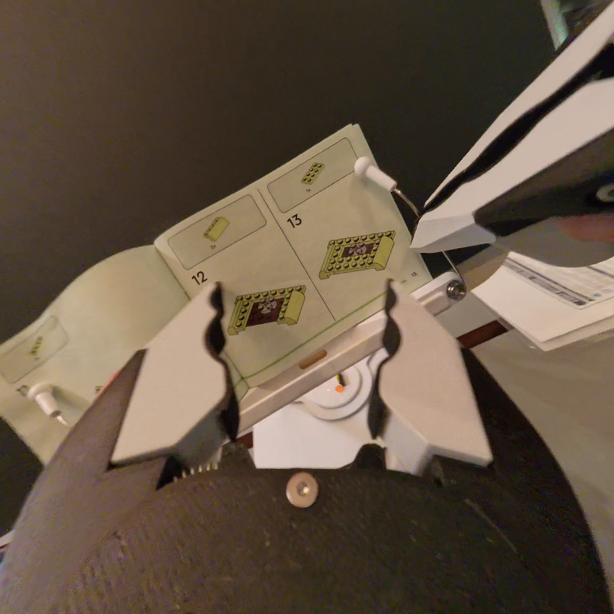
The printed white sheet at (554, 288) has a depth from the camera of 29 cm.
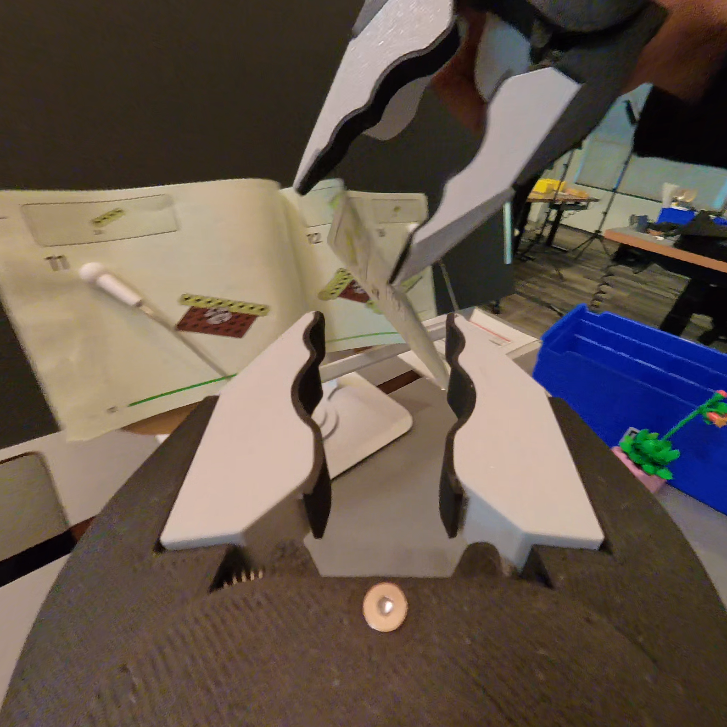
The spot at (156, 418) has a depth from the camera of 19 cm.
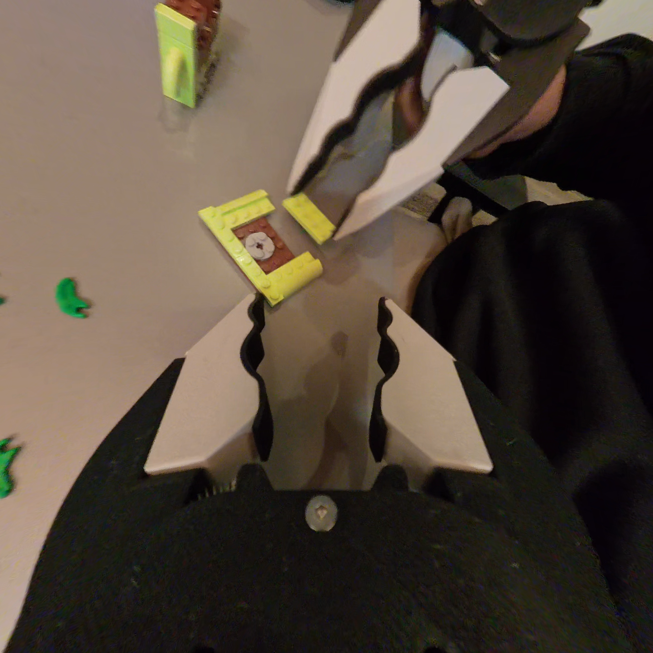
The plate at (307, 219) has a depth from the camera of 16 cm.
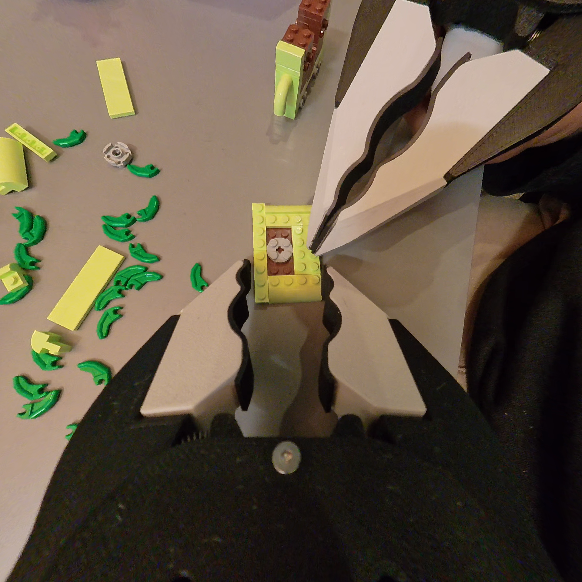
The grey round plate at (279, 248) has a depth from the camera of 15 cm.
